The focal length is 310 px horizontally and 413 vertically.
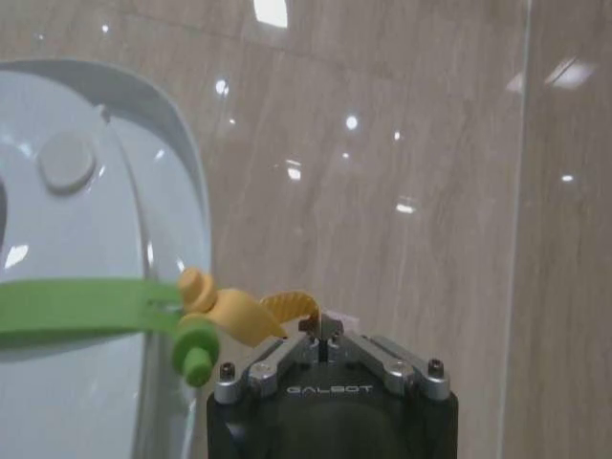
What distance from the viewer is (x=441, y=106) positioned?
0.518 meters

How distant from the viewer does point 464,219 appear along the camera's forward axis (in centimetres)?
47.8

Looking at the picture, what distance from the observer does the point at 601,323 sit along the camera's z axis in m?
0.294

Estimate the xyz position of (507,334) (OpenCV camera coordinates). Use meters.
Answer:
(0.285, 0.109, 0.434)

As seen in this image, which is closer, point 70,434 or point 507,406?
point 70,434

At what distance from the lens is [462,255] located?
0.466m

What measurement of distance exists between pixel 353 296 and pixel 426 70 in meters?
0.322

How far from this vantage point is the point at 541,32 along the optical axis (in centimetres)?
49.5

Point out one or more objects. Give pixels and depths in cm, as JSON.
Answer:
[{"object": "lid", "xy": [97, 220], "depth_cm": 17.9}]

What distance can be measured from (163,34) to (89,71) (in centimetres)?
32.7

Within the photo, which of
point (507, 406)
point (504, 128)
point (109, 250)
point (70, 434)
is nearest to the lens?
point (70, 434)

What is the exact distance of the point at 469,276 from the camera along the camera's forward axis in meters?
0.459

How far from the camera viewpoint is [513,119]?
50.6 cm

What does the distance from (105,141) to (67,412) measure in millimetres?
137

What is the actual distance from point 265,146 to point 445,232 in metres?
0.309

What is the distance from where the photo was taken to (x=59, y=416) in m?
0.132

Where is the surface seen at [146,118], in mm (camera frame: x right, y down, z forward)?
(-149, -79, 282)

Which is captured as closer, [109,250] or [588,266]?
[109,250]
